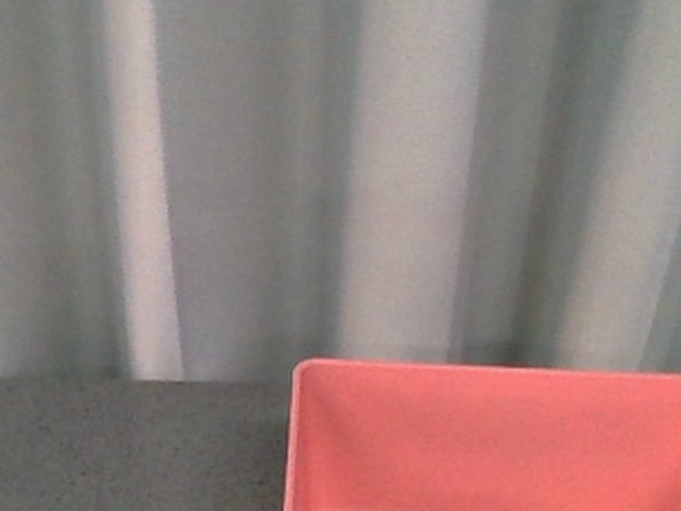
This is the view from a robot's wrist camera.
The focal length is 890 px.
[INFO] sensor-to-surface at [487, 157] distance (inches): 23.3
[INFO] depth of the bin at [425, 465] (inches): 19.9
[INFO] camera depth of the surface at [617, 208] (inches): 23.4
[INFO] the surface at [32, 367] distance from viewpoint (inches): 26.1
[INFO] the surface at [257, 331] camera distance (inches): 25.6
[INFO] viewer distance to the surface at [269, 280] (inches): 24.9
[INFO] the surface at [257, 331] ↔ the surface at [501, 478] distance (inches): 8.6
[INFO] dist the bin at [425, 465] to the surface at [269, 280] (inches): 7.5
